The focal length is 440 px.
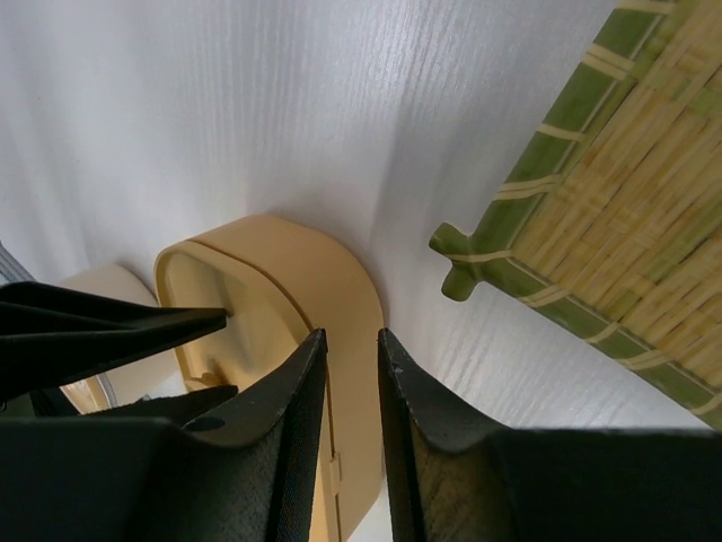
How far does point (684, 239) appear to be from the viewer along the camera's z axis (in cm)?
10.5

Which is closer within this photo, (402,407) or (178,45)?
(402,407)

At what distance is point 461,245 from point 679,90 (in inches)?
2.31

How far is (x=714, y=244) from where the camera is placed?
0.338ft

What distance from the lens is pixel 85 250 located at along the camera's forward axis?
0.407 metres

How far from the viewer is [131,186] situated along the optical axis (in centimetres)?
29.4

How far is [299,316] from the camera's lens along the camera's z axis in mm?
152

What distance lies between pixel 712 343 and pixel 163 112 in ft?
0.825

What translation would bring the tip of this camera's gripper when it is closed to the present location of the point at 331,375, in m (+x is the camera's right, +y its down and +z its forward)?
(-0.007, 0.017, 0.016)

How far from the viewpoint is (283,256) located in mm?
167

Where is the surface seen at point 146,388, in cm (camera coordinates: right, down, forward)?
(-17.4, 9.2, 35.5)

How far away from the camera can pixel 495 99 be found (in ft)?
0.415

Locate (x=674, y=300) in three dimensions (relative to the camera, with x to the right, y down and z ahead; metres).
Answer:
(0.080, 0.007, 0.112)

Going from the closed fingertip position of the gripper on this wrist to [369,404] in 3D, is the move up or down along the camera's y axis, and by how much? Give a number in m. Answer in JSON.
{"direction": "down", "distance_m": 0.038}

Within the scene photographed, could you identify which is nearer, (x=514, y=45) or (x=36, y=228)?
(x=514, y=45)

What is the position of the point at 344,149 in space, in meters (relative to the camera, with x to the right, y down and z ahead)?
(-0.006, -0.048, 0.169)

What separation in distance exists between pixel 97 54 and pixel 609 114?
269mm

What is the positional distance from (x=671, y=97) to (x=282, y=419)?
0.343 ft

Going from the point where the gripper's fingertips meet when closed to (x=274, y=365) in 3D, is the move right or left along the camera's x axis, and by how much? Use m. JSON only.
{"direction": "left", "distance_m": 0.030}

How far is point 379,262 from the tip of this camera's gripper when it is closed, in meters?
0.043

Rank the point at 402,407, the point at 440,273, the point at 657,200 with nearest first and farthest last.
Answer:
the point at 402,407 → the point at 657,200 → the point at 440,273

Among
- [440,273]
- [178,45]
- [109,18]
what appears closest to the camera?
[440,273]

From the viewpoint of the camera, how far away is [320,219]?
0.634ft

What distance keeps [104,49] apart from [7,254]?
0.537m

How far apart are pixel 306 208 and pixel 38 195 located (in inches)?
14.46

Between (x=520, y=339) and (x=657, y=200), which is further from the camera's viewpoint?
(x=520, y=339)

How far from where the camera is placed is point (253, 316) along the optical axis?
165mm
